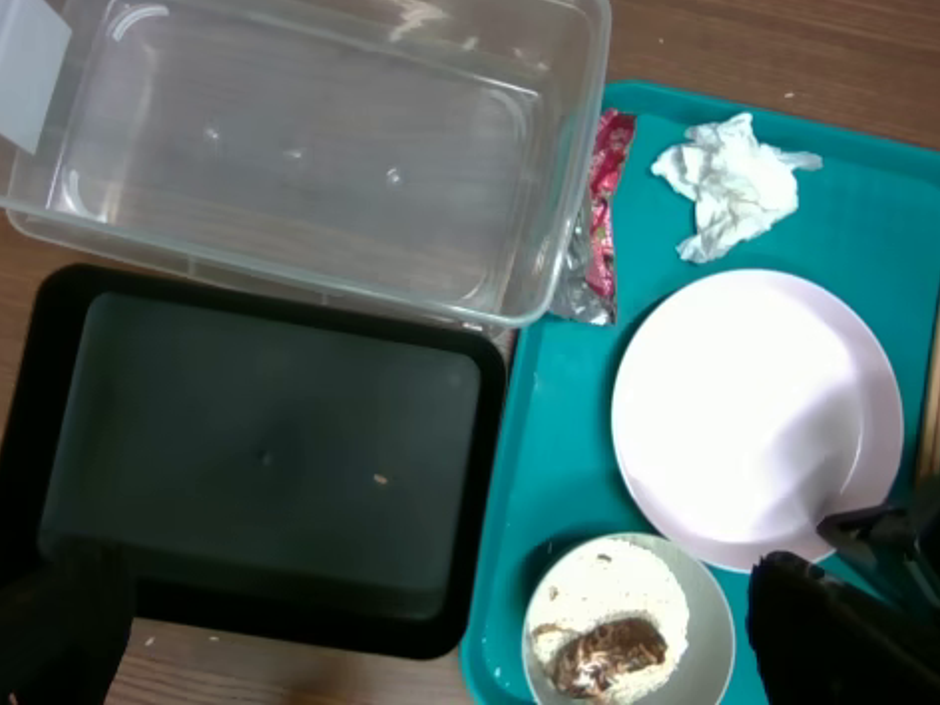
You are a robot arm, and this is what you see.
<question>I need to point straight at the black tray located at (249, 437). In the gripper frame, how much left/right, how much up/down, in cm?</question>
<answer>The sideways and vertical offset from the gripper's axis to the black tray located at (249, 437) is 11.9 cm left and 15.1 cm down.</answer>
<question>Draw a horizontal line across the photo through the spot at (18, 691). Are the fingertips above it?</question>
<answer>Yes.</answer>
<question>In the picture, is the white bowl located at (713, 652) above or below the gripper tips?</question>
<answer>In the picture, the white bowl located at (713, 652) is below the gripper tips.</answer>
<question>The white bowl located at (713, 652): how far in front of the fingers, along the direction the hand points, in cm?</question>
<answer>Only counting the approach direction, the white bowl located at (713, 652) is forward of the fingertip plane by 18.8 cm.</answer>
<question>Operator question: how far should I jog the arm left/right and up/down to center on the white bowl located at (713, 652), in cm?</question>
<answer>To line the gripper up with the white bowl located at (713, 652), it should move 15.8 cm right and 25.2 cm down.</answer>
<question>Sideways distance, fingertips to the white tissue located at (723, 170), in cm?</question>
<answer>The sideways correction needed to align the end effector with the white tissue located at (723, 170) is 17.5 cm right.</answer>
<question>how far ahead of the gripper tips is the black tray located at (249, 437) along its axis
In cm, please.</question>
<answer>Moving straight along its axis, the tool tip reaches the level of the black tray located at (249, 437) after 26.1 cm.</answer>
